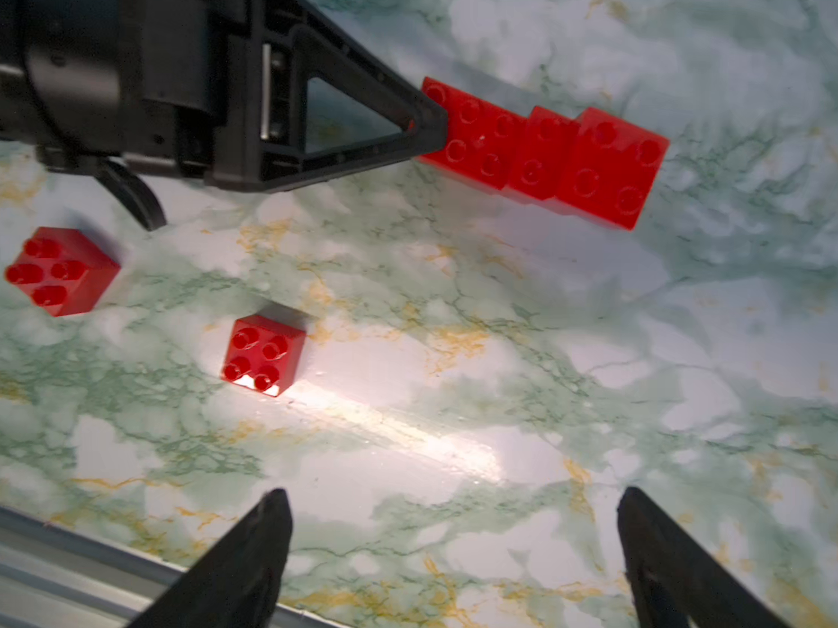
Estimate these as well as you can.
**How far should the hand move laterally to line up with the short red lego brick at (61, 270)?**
left 193 mm

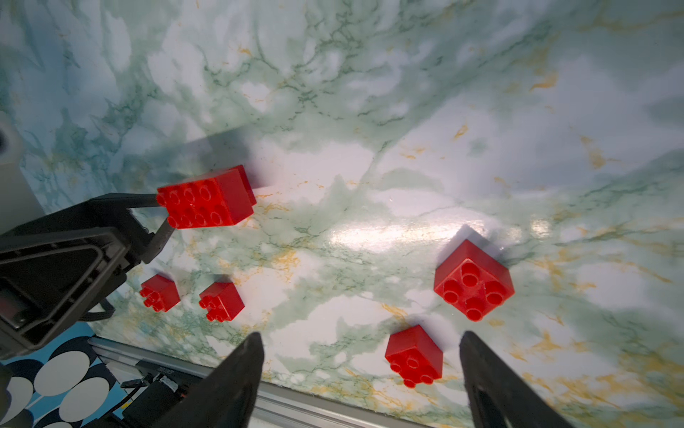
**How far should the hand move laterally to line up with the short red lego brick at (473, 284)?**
right 66 mm

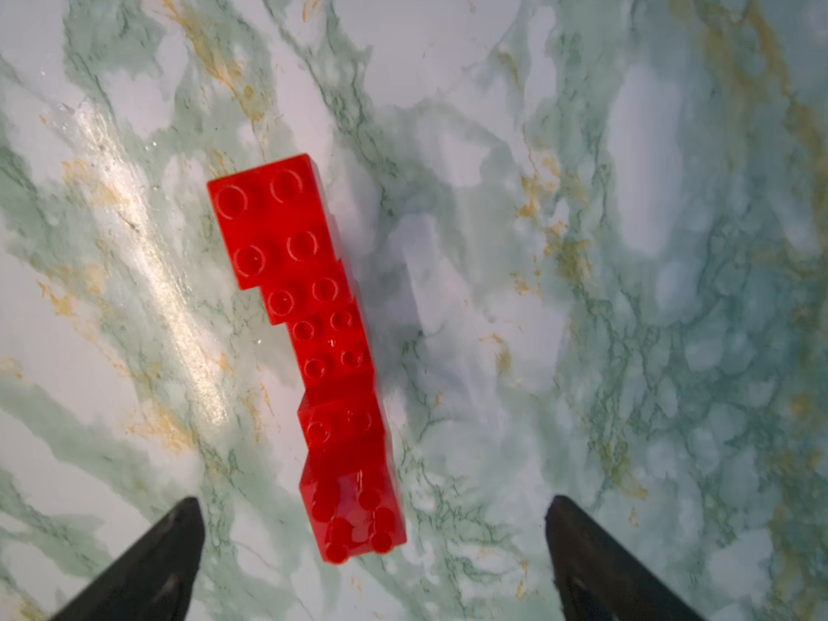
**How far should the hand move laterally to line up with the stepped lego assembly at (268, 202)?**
left 30 mm

